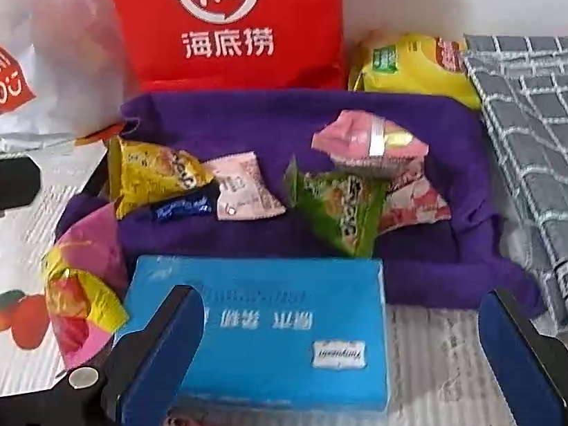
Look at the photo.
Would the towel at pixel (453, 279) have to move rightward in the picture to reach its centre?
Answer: no
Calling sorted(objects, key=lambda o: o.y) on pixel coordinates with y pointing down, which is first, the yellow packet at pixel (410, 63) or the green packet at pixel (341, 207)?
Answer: the yellow packet
